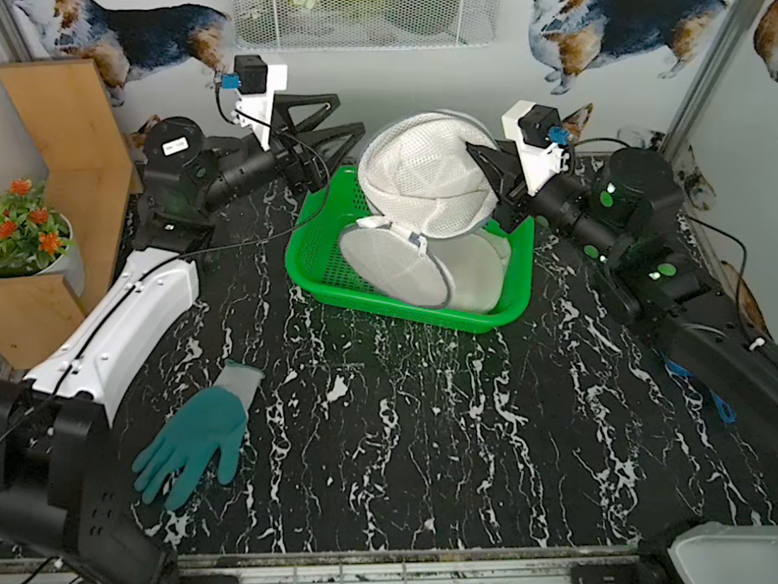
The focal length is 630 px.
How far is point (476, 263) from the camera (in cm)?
101.4
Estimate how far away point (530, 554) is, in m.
0.807
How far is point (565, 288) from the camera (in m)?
1.054
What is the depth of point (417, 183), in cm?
69.8
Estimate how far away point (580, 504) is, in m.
0.836
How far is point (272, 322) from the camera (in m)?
1.016
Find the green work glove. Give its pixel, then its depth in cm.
(205, 420), 91.1 cm
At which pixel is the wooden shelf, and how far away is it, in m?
(71, 121), 1.050 m
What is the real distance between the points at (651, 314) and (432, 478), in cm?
43.4
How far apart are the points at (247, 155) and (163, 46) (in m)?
0.526
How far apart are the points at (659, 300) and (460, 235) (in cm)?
22.3
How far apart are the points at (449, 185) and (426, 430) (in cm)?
38.6
